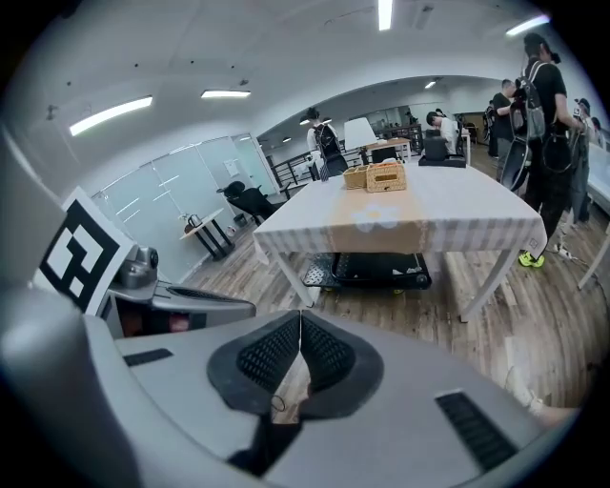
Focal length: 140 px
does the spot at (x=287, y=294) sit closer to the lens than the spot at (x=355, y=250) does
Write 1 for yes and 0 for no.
0

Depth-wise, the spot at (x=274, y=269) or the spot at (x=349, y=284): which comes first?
The spot at (x=349, y=284), it seems.

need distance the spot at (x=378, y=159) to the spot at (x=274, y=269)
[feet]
Roughly 12.6 ft.

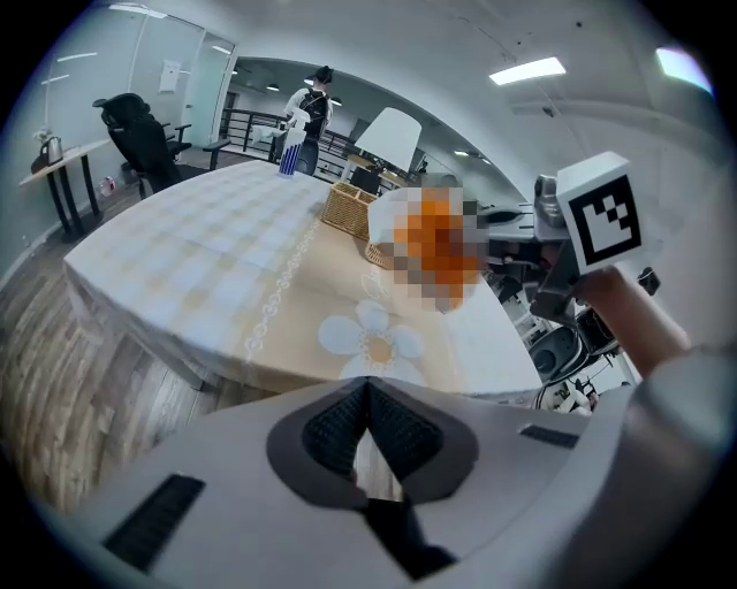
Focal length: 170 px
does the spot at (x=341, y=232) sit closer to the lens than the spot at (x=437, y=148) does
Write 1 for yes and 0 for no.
1

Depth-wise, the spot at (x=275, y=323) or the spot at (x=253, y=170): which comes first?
The spot at (x=275, y=323), it seems.

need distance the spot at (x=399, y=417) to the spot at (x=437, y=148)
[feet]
Roughly 17.7 ft.

